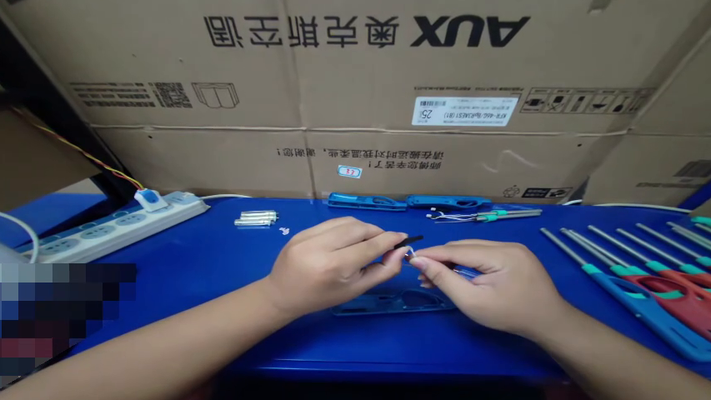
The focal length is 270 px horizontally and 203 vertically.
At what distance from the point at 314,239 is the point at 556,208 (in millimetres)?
543

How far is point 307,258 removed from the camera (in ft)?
0.590

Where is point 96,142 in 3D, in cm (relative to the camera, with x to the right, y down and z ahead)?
(-44.9, -12.6, 50.6)

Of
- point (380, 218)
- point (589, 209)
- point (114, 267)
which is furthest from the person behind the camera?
point (589, 209)

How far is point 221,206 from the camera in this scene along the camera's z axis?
51.8cm

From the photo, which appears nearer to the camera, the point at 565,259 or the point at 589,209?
the point at 565,259

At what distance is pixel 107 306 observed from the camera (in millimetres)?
320

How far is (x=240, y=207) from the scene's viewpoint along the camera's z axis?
51.9 centimetres

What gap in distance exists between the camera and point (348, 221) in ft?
0.693

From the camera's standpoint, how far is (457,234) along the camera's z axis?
17.02 inches

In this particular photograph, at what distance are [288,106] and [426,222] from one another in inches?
12.70

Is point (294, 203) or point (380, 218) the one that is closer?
point (380, 218)

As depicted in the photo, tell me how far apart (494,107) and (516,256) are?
34.0cm

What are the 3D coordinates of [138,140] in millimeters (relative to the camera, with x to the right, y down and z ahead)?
(-370, -128, 496)

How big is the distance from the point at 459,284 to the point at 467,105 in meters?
0.356

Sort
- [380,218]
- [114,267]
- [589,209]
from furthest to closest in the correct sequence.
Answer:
[589,209] → [380,218] → [114,267]

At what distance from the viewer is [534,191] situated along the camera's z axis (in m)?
0.525

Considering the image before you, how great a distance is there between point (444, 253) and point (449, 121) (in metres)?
0.321

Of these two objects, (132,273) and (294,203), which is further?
(294,203)

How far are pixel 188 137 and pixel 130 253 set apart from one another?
264 millimetres

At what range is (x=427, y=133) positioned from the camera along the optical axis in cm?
45.3

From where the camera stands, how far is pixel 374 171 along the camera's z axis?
0.507 m

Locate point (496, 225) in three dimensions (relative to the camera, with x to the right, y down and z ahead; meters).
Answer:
(0.241, 0.060, 0.451)
